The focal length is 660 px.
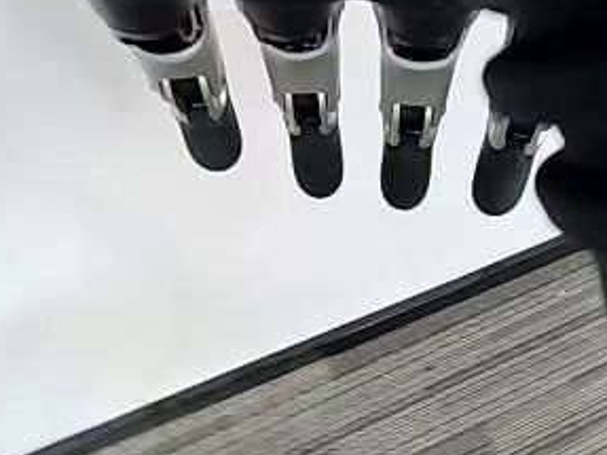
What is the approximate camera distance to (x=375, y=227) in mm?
472

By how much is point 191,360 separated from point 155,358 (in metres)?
0.035

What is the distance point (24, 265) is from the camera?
368 millimetres

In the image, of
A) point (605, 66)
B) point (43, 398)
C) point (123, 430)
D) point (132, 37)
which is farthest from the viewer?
point (123, 430)

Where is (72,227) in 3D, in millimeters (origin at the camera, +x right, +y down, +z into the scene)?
(-116, 2, 357)

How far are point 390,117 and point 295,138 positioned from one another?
2.5cm

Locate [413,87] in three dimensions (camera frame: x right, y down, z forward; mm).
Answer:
(25, -31, 157)

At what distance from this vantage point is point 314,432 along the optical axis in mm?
579

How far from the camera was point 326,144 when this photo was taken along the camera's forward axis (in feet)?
0.581

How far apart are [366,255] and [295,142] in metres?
0.324

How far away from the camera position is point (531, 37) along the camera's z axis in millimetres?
56

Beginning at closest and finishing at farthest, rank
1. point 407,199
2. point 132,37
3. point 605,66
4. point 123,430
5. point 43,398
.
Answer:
point 605,66, point 132,37, point 407,199, point 43,398, point 123,430

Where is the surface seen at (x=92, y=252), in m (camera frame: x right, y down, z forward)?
(-0.114, 0.015, 0.378)

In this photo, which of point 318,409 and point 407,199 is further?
point 318,409

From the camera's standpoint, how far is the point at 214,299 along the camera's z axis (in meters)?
0.466

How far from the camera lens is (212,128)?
0.160 m

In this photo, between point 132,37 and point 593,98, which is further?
point 132,37

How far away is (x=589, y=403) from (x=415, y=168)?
51.8cm

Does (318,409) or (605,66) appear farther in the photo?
(318,409)

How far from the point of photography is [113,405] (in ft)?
1.748

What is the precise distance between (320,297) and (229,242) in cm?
12.9

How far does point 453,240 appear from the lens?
21.18 inches

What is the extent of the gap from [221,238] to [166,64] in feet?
0.932
